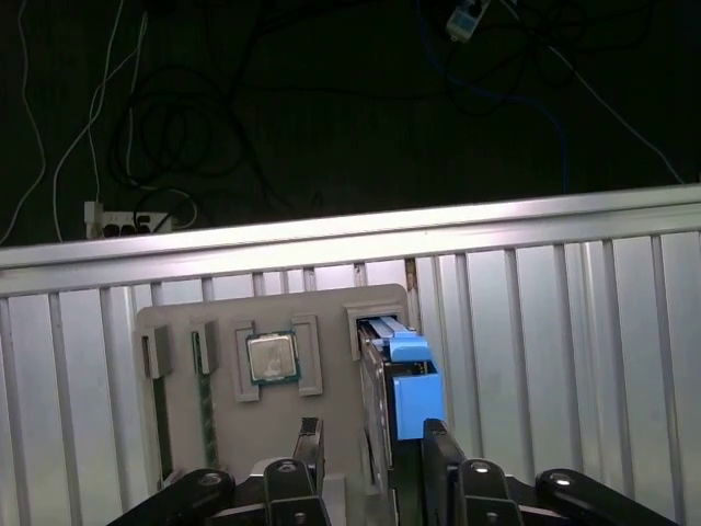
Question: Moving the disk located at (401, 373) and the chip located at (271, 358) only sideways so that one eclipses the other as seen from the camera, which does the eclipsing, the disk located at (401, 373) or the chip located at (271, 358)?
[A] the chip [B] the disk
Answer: B

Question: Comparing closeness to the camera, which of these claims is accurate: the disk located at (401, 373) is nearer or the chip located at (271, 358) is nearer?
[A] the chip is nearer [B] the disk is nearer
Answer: B

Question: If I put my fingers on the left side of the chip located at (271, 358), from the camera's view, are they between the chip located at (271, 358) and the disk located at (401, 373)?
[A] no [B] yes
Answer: A

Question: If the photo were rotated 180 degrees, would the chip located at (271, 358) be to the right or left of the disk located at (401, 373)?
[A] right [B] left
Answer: A

